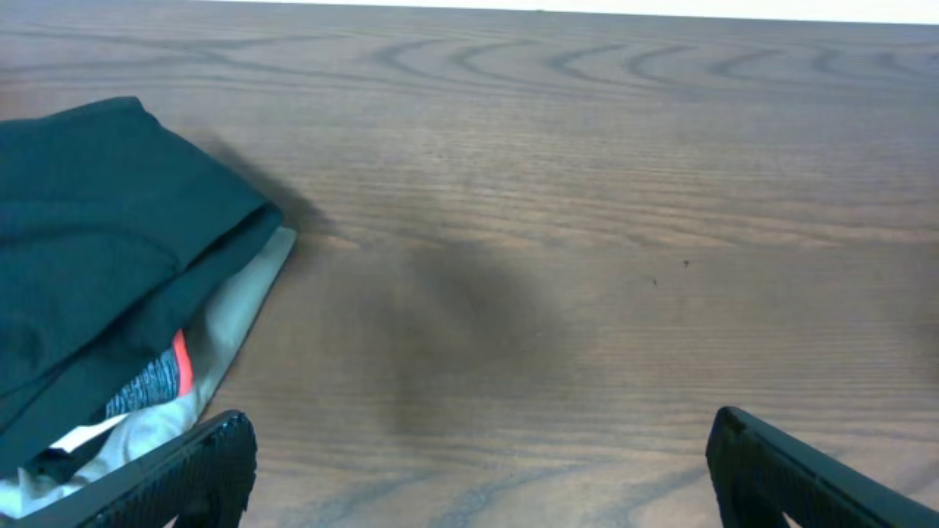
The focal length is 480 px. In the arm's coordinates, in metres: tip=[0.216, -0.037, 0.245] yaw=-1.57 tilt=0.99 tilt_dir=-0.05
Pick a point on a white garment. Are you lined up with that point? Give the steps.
White garment: pixel (151, 426)
Going straight down, the gripper lands at: (441, 509)
Error right in the picture ≈ -0.186 m
Error up in the picture ≈ 0.042 m
Picture right, in the arm's axes = (cos(yaw), sin(yaw)) = (cos(-1.57), sin(-1.57)) = (0.001, -1.000)
Picture up, in the arm's axes = (-sin(yaw), cos(yaw)) = (1.000, 0.001)
Move = error right × picture right + error up × picture up = -0.186 × (0.001, -1.000) + 0.042 × (1.000, 0.001) = (0.042, 0.186) m
Goal = tip + move = (0.216, -0.037) + (0.042, 0.186) = (0.258, 0.149) m
Length of the move = √(0.042² + 0.186²) = 0.191 m
Lined up (within 0.02 m)? 0.191 ≥ 0.02, so no
